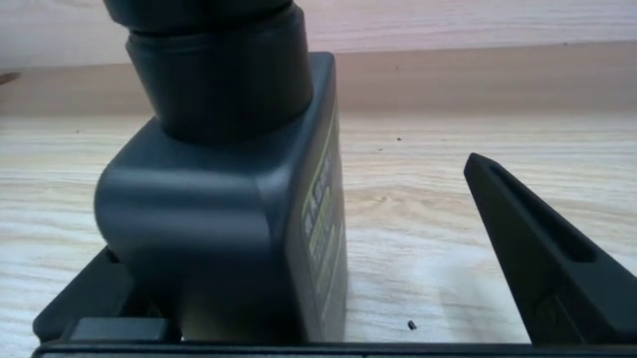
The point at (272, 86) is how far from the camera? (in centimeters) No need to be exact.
Estimated at 6cm.

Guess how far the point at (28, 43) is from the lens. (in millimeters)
394mm from the camera.

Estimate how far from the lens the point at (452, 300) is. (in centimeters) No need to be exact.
The depth is 14cm.

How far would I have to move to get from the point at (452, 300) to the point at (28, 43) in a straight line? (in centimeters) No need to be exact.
About 53cm apart.

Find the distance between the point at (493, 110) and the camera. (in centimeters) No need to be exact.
Maybe 25cm.

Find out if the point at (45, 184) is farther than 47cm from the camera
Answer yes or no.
No.

